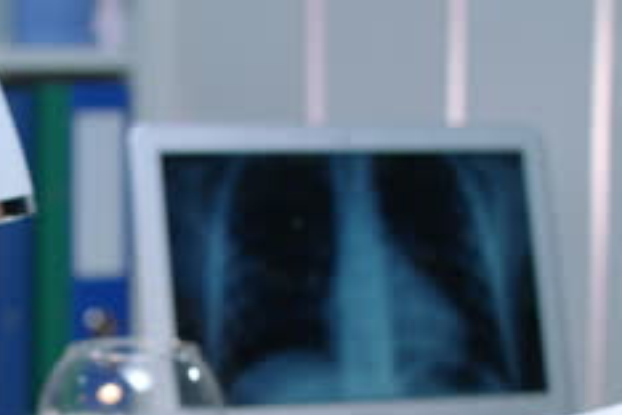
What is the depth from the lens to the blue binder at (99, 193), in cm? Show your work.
Opposite edges: (99, 81), (99, 334)
Physical size across the view ≈ 22.7 cm
Size in pixels = 334 - 81 = 253 px
Focal length ≈ 2640 px
Distance from the camera = focal length × physical size / size in pixels = 2640 × 22.7 / 253 = 236.9 cm
